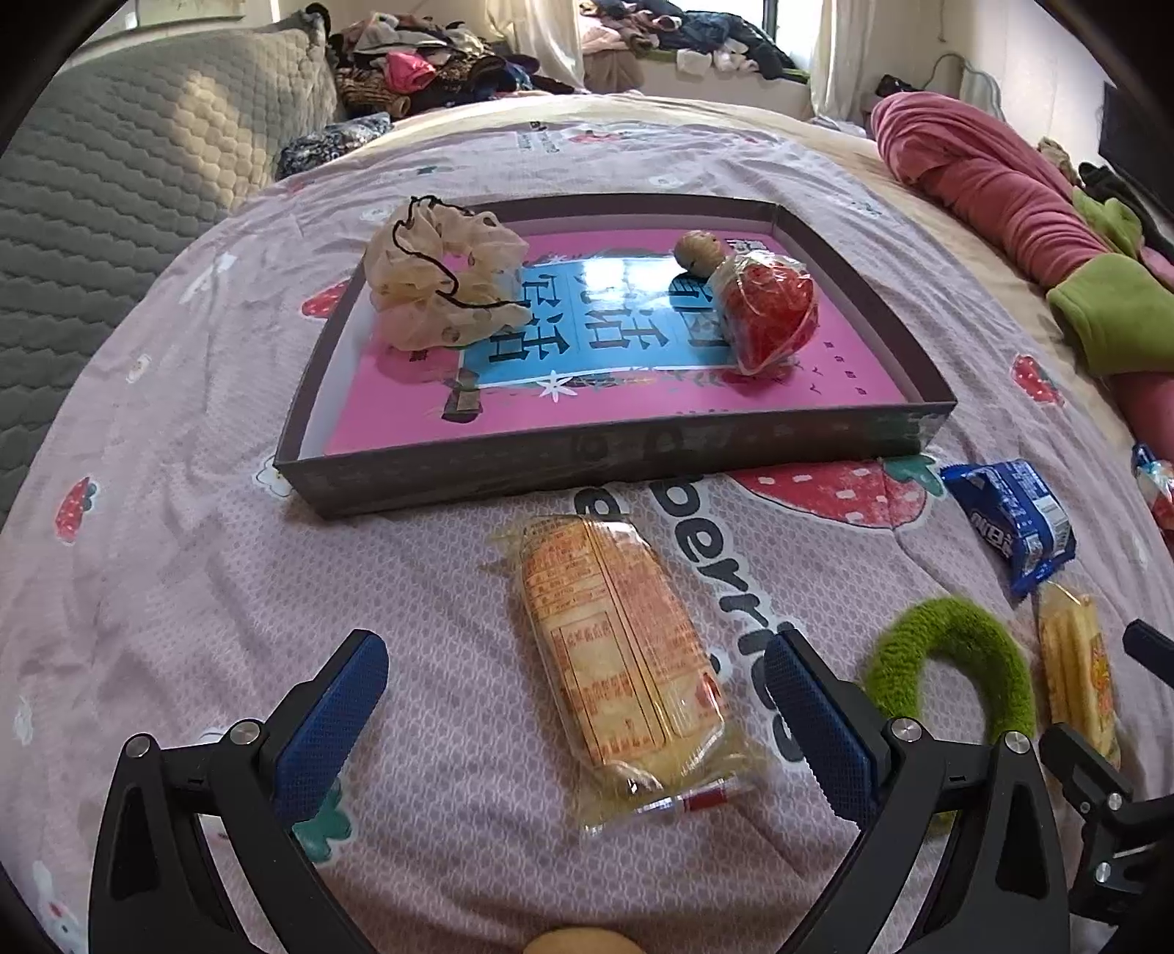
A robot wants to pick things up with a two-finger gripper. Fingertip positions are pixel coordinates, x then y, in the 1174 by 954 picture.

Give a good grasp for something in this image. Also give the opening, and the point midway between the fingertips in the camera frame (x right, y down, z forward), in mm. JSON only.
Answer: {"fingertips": [[690, 283], [828, 360]], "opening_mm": 83, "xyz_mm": [89, -93, 200]}

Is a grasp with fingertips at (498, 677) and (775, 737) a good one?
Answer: Yes

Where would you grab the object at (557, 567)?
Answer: [[513, 697], [719, 637]]

